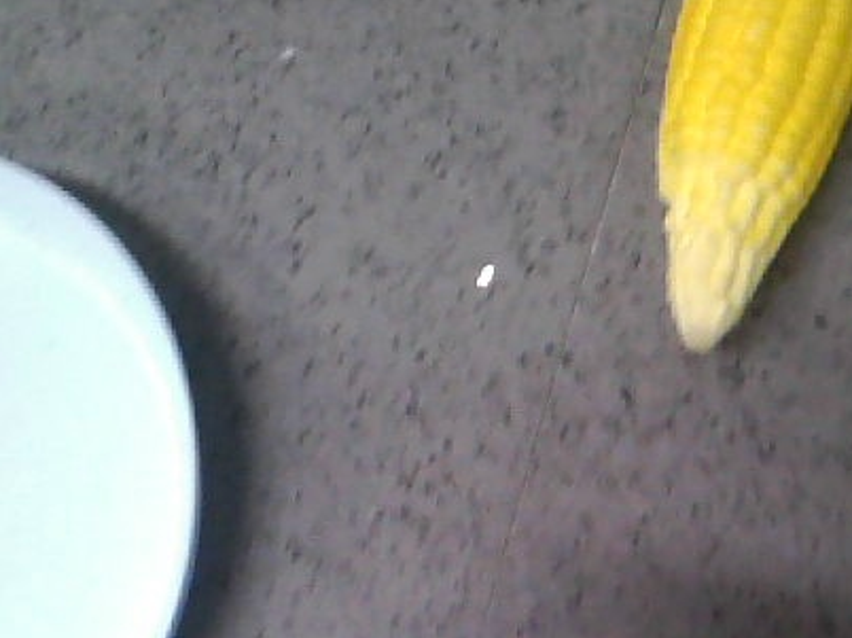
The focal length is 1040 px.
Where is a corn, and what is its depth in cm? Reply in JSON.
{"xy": [774, 37], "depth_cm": 22.9}
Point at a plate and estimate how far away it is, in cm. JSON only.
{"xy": [45, 412], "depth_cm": 26.8}
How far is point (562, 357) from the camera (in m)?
0.261
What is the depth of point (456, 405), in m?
0.261
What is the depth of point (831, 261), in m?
0.259
